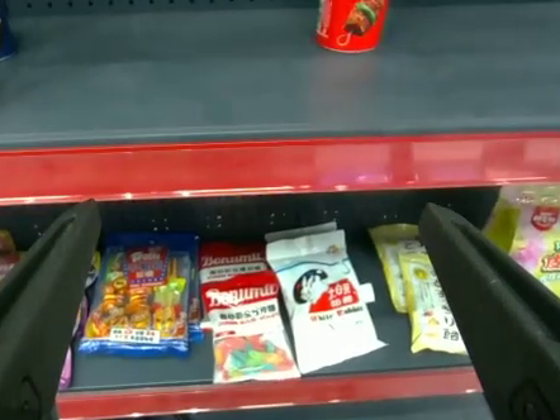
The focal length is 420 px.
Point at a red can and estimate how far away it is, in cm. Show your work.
Pixel: (342, 32)
Endpoints: (318, 26), (383, 26)
Apparent size = 383 - 318 = 65 px
Physical size: about 6.3 cm
Depth = focal length * physical size / apparent size = 420 * 6.3 / 65 = 40.7 cm
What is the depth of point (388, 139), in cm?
30.9
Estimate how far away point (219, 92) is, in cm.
35.8
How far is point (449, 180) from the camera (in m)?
0.319
